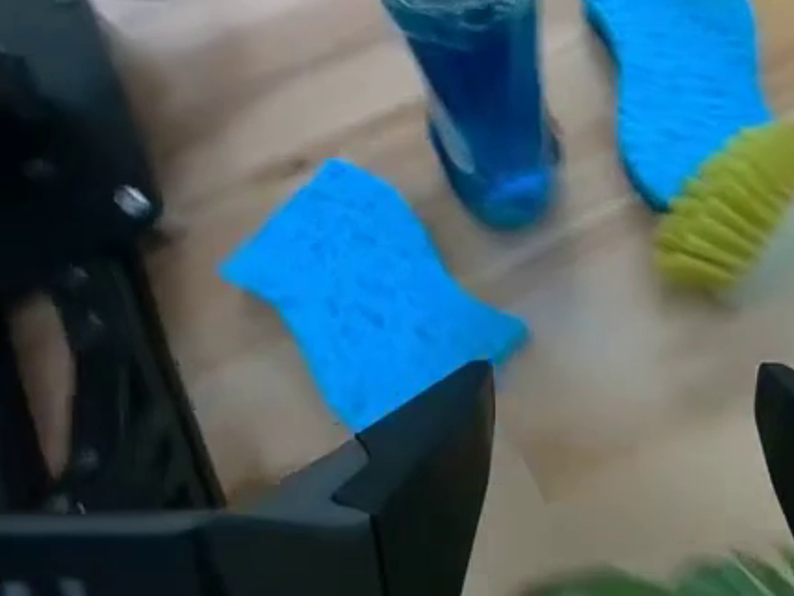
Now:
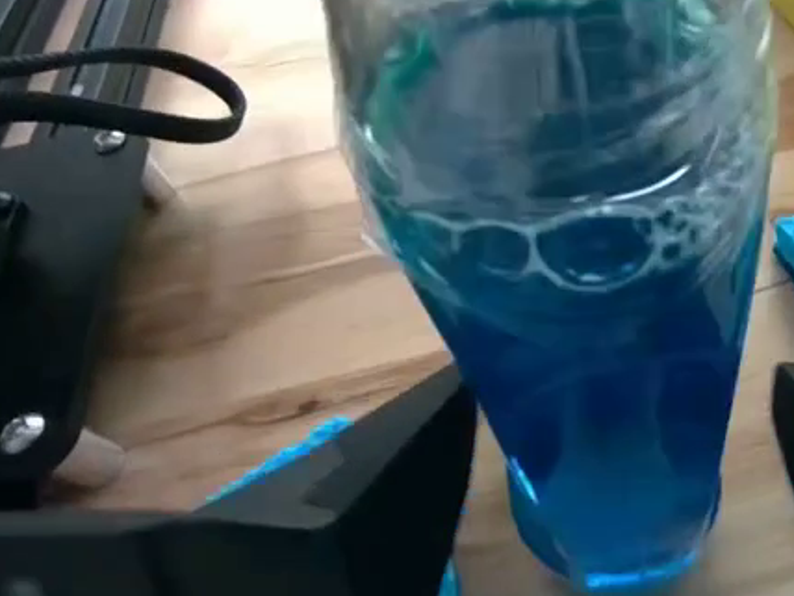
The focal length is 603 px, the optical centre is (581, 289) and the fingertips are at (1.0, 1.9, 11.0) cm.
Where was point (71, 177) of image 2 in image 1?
[42, 26]
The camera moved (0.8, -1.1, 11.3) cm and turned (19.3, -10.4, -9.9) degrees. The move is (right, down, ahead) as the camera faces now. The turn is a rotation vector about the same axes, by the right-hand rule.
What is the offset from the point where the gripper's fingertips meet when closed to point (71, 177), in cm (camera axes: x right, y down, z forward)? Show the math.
Same point in image 1: (42, 26)
Lens distortion: small
Without the rotation = (42, 26) rotated by (-19.3, 10.4, 9.9) degrees = (275, 199)
Disparity in x = 275 - 71 = 204 px
Pixels from centre = 275 - 581 = -306 px
Depth = (focal length * move right - pixels from centre * move ahead) / disparity = (603 * 0.8 - (-306) * 11.3) / 204 = (482.4 - (-3457.8)) / 204 = 3940.2 / 204 = 19.3 cm
Right of the camera: about -16.6 cm
Down from the camera: about -3.6 cm
Offset = (right, down, depth) - fingertips = (-16.6, -3.6, 19.3) - (1.0, 1.9, 11.0) = (-17.6, -5.5, 8.3) cm
Between the fingers? no
